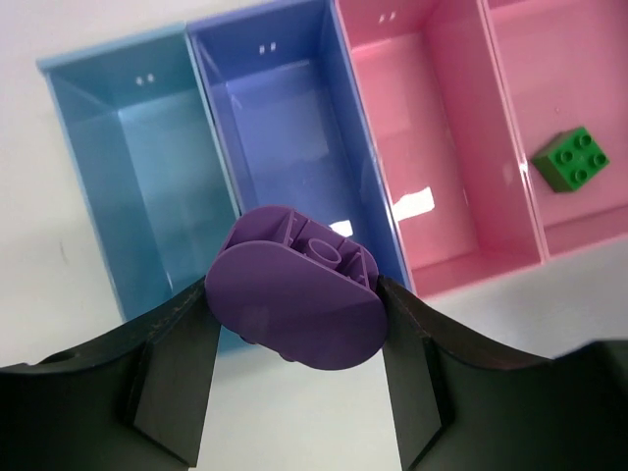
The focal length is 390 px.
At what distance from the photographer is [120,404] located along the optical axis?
7.0 cm

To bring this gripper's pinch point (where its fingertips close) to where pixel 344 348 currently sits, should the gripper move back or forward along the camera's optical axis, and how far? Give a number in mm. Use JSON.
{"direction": "back", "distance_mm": 19}

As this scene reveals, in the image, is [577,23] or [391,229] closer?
[391,229]

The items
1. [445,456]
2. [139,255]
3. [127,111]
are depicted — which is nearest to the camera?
[445,456]

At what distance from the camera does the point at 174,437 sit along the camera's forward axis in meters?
0.096

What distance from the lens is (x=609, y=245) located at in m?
0.278

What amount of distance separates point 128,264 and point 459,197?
0.713 feet

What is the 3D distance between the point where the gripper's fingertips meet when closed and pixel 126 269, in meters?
0.118

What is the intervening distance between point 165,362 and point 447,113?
24.1cm

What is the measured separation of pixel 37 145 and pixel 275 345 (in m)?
0.236

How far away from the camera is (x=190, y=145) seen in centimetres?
25.9

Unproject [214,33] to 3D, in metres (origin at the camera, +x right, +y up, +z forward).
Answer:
(-0.053, 0.103, 0.194)

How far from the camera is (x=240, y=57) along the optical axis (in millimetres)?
229

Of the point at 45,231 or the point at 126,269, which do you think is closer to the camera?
the point at 126,269

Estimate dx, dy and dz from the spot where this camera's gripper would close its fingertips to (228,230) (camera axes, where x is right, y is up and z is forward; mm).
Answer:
(-55, 22, 115)

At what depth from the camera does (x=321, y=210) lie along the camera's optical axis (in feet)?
0.870

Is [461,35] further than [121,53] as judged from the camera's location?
Yes

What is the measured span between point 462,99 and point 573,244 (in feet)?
0.353

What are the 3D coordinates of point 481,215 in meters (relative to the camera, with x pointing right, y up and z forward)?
(0.109, 0.014, 0.256)

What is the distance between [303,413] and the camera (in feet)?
0.905

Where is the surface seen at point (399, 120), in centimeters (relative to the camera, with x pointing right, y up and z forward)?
(5.7, 8.0, 26.4)

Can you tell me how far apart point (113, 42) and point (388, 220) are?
0.161 metres

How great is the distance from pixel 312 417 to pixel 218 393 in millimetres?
70

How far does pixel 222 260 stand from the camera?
0.384 feet

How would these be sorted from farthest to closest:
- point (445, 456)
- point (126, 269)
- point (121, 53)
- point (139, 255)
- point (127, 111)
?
1. point (127, 111)
2. point (139, 255)
3. point (126, 269)
4. point (121, 53)
5. point (445, 456)

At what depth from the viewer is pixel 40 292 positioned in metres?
0.263

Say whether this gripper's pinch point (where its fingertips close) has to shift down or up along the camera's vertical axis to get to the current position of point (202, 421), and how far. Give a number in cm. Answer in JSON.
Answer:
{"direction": "down", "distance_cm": 4.0}
